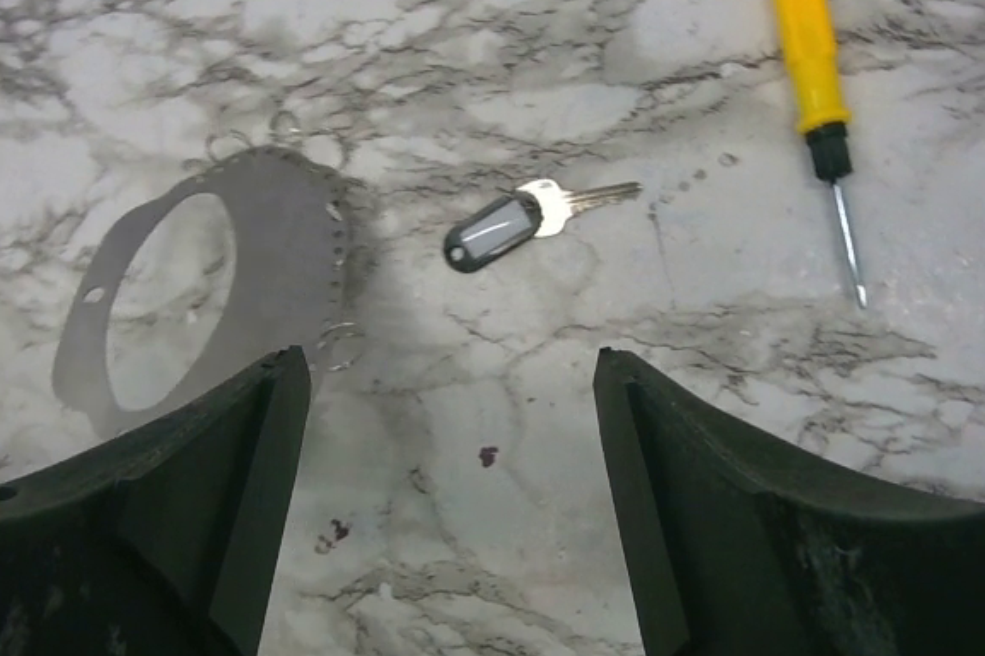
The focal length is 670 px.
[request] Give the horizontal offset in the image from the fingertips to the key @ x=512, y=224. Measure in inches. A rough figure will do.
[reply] right by 1 inch
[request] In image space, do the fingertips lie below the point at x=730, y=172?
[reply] yes
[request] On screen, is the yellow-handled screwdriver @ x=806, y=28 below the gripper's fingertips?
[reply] no
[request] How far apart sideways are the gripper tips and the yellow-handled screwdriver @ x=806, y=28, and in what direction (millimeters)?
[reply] right by 129 millimeters
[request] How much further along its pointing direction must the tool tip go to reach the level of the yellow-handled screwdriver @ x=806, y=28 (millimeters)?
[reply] around 147 millimeters
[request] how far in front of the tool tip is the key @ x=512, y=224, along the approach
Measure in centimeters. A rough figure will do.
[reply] around 12 centimeters
